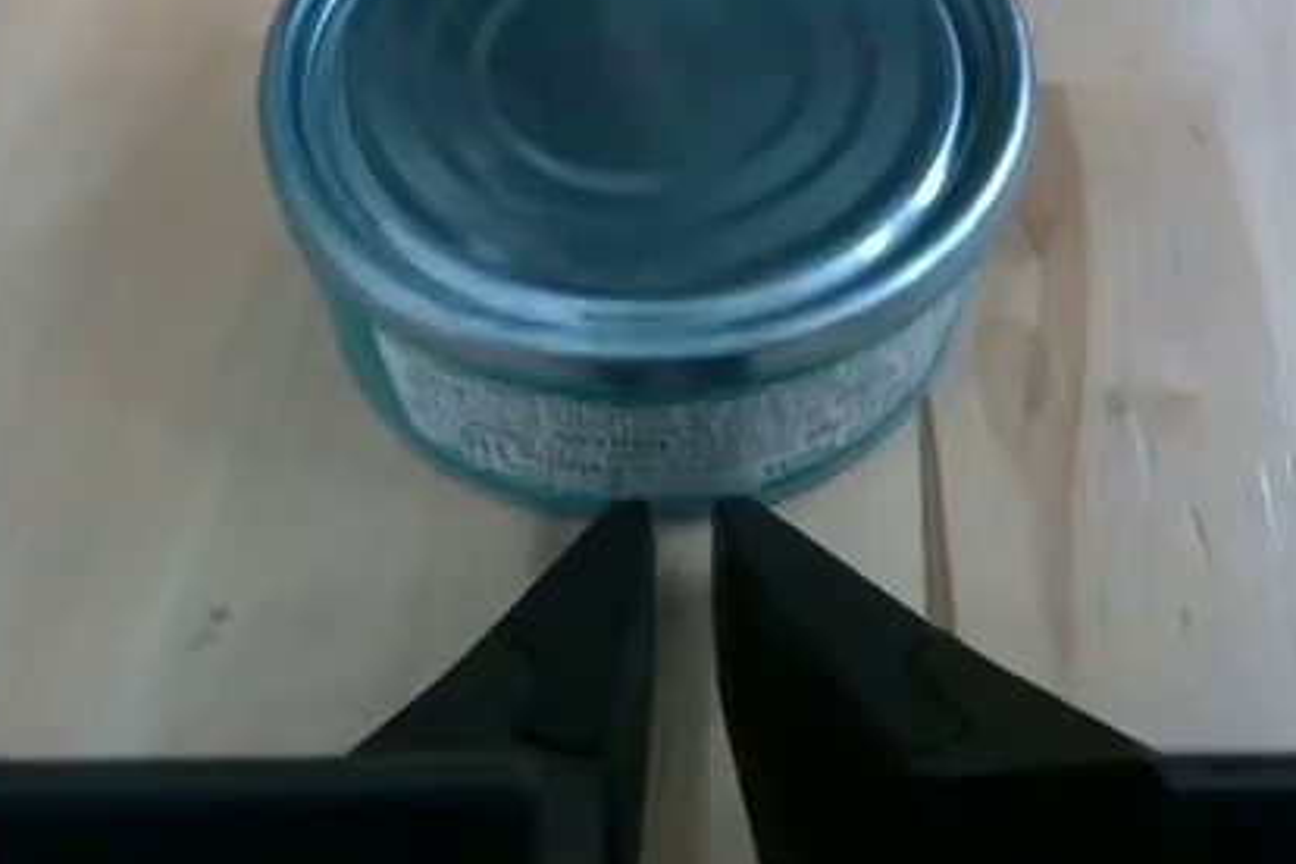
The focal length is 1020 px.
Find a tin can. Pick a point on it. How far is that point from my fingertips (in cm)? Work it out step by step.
Where the fingertips would meet: pixel (702, 554), depth ≈ 10.9 cm
Tin can: pixel (649, 64), depth ≈ 10.9 cm
Ahead = object depth - fingertip depth = 10.9 - 10.9 = 0.0 cm
Right of the fingertips ≈ -0.6 cm
Down from the fingertips ≈ -5.2 cm
Distance = sqrt(ahead^2 + right^2 + down^2) = sqrt(0.0^2 + (-0.6)^2 + (-5.2)^2) = 5.2 cm
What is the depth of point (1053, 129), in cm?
14.3
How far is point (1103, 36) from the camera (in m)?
0.152
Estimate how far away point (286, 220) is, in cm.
10.1
